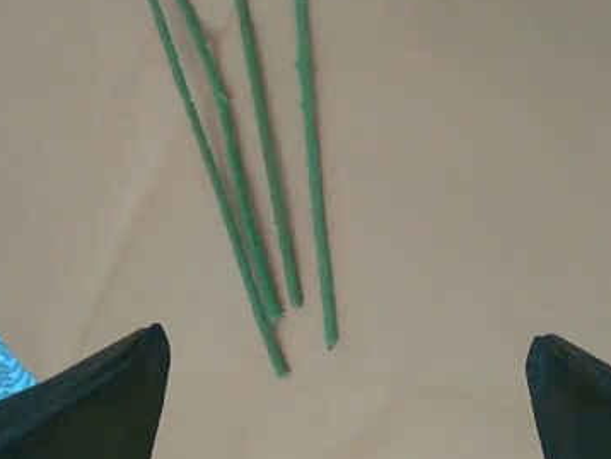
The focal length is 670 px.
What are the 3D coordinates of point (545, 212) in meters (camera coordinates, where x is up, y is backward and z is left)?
(0.007, -0.261, -0.096)

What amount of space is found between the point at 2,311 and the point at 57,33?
18.2cm

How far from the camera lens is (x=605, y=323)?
253 millimetres

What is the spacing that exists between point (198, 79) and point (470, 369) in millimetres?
192

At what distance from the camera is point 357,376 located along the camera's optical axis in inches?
12.37

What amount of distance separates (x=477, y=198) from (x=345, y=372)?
105 millimetres

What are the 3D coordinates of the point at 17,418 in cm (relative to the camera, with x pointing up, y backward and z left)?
(-2.6, -9.4, 4.0)

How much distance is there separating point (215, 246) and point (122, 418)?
9.01 inches

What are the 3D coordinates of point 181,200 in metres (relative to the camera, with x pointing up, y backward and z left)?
(0.015, -0.357, 0.064)

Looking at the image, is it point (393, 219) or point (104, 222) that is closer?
point (393, 219)

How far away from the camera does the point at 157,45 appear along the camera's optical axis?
0.355 meters

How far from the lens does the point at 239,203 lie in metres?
0.333

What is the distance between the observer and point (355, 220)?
0.306 meters

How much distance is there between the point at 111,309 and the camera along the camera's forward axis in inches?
15.53

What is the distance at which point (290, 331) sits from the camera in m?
0.331

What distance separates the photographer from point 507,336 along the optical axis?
274mm

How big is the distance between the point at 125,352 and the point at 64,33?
309 millimetres

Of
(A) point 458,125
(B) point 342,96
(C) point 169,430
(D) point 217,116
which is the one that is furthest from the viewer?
(C) point 169,430

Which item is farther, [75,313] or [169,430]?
[75,313]

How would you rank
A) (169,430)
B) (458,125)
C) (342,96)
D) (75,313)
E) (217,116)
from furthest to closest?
(75,313)
(169,430)
(217,116)
(342,96)
(458,125)

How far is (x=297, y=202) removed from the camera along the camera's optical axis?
320 millimetres

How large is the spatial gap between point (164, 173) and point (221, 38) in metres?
0.077

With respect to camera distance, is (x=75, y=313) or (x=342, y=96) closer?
(x=342, y=96)
